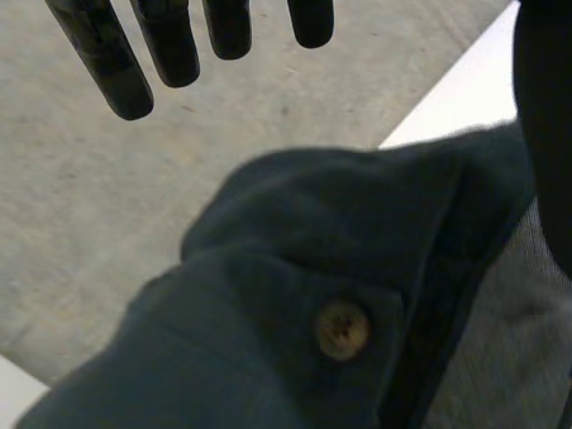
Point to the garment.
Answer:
(244, 403)

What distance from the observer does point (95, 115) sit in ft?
1.587

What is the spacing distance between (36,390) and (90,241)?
145 mm

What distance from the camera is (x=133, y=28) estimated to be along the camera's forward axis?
47.8 centimetres

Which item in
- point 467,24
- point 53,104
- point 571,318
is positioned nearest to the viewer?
point 571,318

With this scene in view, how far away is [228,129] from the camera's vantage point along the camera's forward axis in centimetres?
51.1

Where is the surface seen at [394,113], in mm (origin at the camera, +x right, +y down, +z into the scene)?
(120, -113, 546)

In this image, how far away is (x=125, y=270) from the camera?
19.91 inches

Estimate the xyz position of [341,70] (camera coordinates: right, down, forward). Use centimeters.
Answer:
(5.9, -15.4, 52.8)

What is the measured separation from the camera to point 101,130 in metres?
0.487

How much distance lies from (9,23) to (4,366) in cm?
30.9

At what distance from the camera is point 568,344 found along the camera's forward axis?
149mm

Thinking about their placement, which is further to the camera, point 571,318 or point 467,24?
point 467,24

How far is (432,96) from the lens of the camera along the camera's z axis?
0.528m

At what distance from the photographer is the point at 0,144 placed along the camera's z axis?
470mm

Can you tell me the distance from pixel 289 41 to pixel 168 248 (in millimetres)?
245

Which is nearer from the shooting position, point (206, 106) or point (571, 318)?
point (571, 318)

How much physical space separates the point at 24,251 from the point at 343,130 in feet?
1.106
